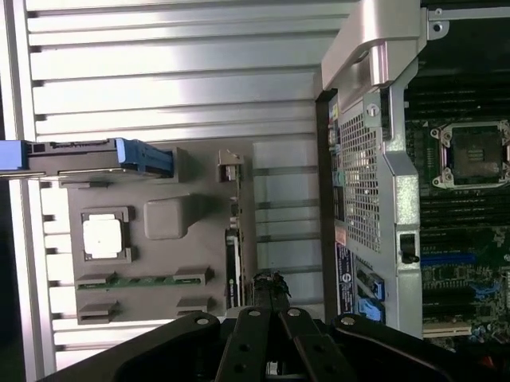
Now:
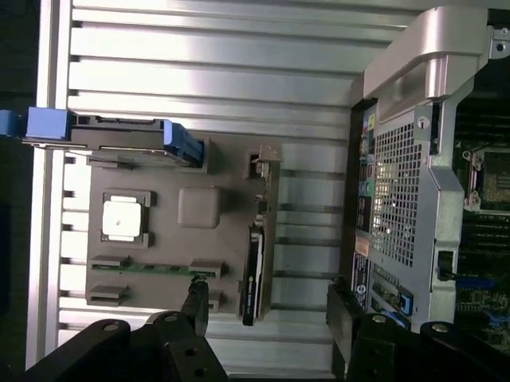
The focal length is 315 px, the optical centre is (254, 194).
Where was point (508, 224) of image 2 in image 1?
[483, 197]
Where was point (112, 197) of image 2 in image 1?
[91, 216]
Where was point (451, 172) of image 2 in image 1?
[405, 155]
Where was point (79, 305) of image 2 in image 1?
[72, 325]
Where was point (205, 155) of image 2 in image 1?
[174, 165]
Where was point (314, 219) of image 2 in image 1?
[294, 214]
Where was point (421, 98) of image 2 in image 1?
[370, 85]
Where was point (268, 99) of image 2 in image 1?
[233, 101]
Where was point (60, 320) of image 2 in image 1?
[56, 342]
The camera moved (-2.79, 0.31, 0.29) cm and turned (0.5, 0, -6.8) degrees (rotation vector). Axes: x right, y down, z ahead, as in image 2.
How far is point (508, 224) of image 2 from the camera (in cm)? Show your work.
Match in image 1: (483, 197)
Lens distortion: small
Corrected for the turn = (483, 197) rotated by (-0.5, 0, 6.8) degrees = (481, 227)
Disparity in x = 481 - 508 = -27 px
Pixels from centre = 481 - 254 = 227 px
Depth = (focal length · move right - pixels from centre · move ahead) / disparity = (315 · (-2.79) - 227 · 0.29) / (-27) = (-878.85 - 65.83) / (-27) = -944.68 / (-27) = 35.0 cm
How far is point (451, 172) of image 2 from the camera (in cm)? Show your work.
Match in image 1: (405, 155)
Lens distortion: small
Corrected for the turn = (405, 155) rotated by (-0.5, 0, 6.8) degrees = (408, 176)
Disparity in x = 408 - 451 = -43 px
Pixels from centre = 408 - 254 = 154 px
Depth = (focal length · move right - pixels from centre · move ahead) / disparity = (315 · (-2.79) - 154 · 0.29) / (-43) = (-878.85 - 44.66) / (-43) = -923.51 / (-43) = 21.5 cm
